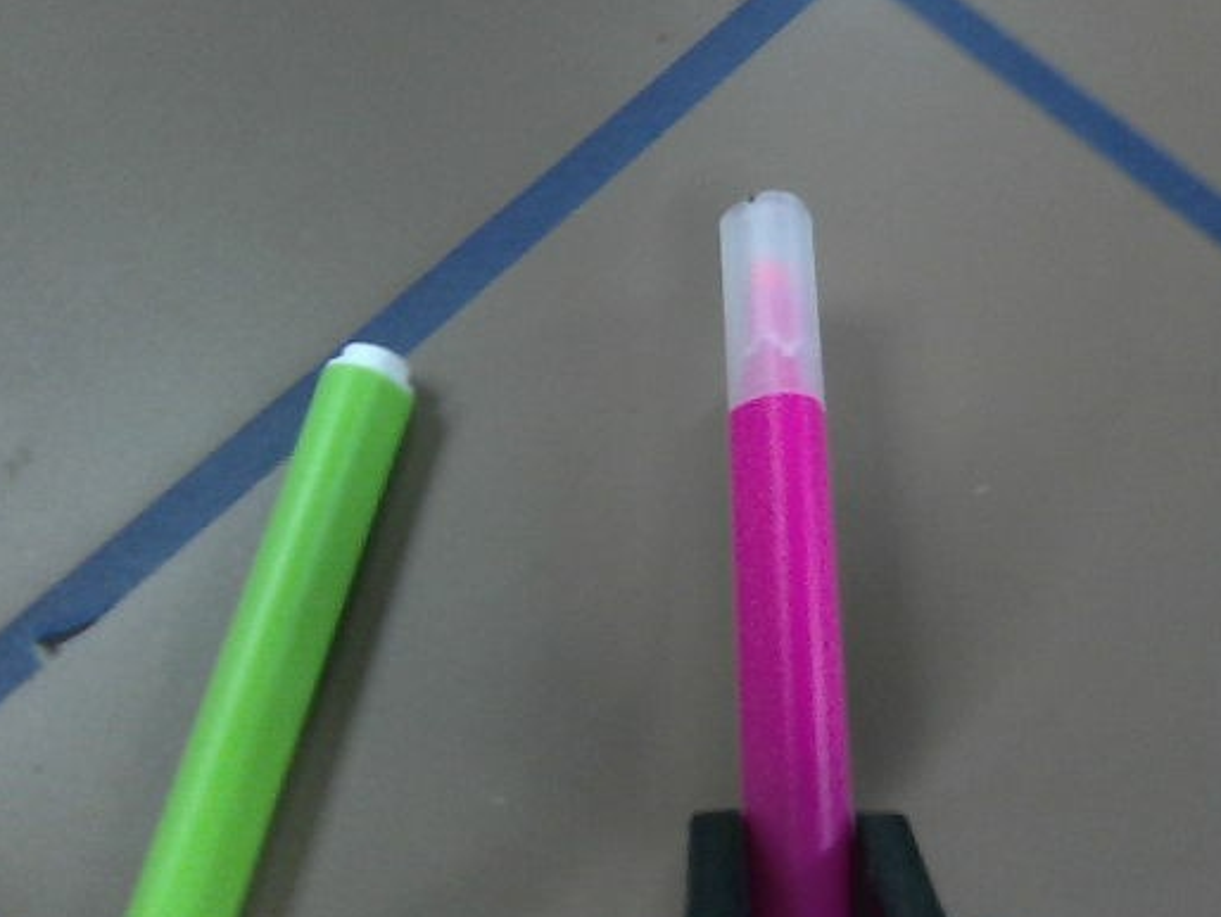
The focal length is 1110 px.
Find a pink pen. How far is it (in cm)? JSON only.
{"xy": [799, 816], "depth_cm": 14.6}
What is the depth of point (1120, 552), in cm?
19.5
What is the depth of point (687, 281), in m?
0.21
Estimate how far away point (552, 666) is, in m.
0.19
